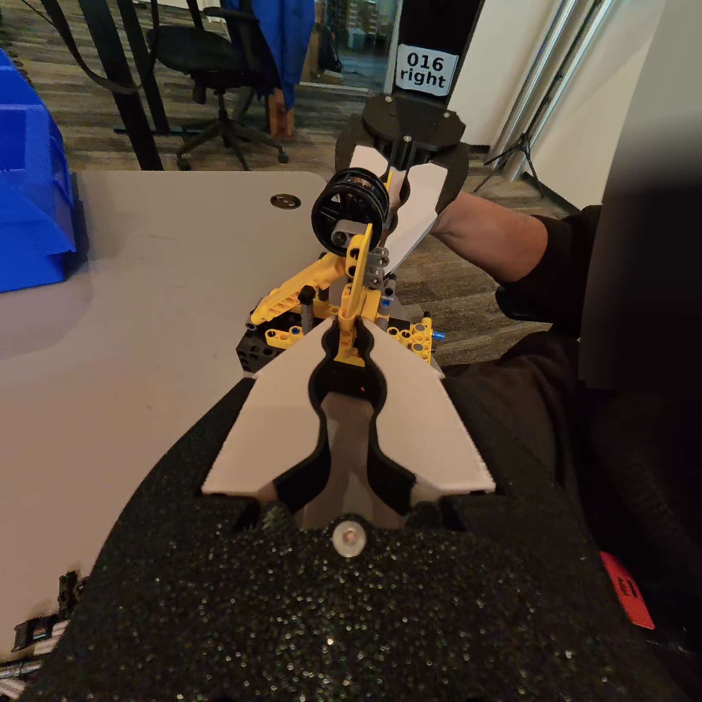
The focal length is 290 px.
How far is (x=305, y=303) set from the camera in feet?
0.493

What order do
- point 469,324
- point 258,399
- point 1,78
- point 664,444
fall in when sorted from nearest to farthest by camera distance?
1. point 258,399
2. point 664,444
3. point 1,78
4. point 469,324

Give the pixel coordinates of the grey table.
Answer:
[152, 304]

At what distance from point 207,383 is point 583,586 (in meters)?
0.196

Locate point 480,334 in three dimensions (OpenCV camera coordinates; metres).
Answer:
(0.587, -0.075, 1.335)

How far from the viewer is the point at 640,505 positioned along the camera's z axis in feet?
0.777

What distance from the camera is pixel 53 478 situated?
0.489 feet

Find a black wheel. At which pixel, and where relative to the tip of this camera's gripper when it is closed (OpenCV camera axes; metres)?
(349,216), offset (-0.001, -0.041, -0.032)

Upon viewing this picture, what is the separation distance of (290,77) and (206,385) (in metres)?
2.115

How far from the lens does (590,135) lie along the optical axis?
2.011 metres

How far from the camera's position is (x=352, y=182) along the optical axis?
0.116 meters

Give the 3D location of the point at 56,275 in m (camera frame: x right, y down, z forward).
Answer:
(-0.215, -0.055, 0.216)

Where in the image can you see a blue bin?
(26, 190)

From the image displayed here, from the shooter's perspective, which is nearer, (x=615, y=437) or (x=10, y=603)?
(x=10, y=603)

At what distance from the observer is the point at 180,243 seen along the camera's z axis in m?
0.271

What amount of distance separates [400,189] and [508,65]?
307.9 cm

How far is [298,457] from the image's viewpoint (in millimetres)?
70

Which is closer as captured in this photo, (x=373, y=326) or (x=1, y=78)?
(x=373, y=326)

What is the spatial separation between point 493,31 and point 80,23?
15.126 ft

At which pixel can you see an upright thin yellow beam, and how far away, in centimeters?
(357, 265), 12.3 centimeters

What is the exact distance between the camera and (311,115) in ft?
8.852
